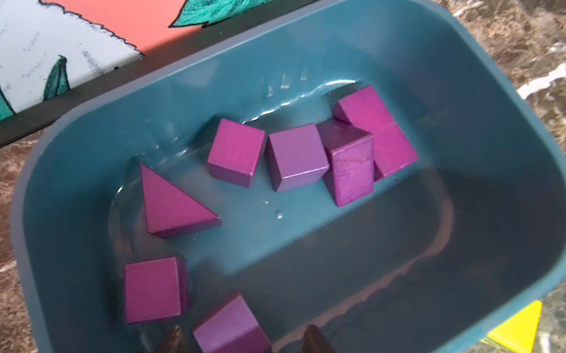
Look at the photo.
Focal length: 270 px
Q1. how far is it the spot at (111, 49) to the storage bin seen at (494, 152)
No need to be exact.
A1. It's about 27 cm.

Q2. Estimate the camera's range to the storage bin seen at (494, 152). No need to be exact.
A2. That's 17 cm.

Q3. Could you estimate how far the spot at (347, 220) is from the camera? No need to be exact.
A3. It's roughly 19 cm from the lens.

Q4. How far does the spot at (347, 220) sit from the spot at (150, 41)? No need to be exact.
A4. I get 21 cm.

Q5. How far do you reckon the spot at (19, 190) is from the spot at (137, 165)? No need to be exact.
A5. Around 6 cm, point to point.

